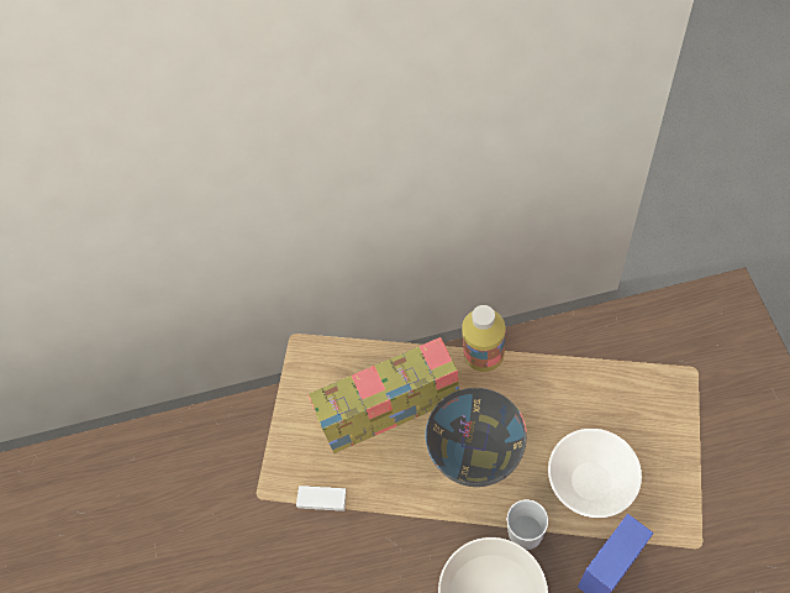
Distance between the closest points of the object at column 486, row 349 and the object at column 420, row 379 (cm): 3.2
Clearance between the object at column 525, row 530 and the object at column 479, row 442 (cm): 3.5
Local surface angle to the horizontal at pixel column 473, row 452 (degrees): 0
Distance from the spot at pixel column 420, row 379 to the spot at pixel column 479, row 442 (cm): 13.5
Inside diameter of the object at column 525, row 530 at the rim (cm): 4.8
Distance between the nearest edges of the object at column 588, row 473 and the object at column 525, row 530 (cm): 2.9
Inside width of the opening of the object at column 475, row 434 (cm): 12.9
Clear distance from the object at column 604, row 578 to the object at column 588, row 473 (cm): 1.6
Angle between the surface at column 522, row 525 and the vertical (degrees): 89
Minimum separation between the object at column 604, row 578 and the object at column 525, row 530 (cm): 6.5
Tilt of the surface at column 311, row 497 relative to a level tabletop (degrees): 0
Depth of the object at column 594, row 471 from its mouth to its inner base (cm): 4.1
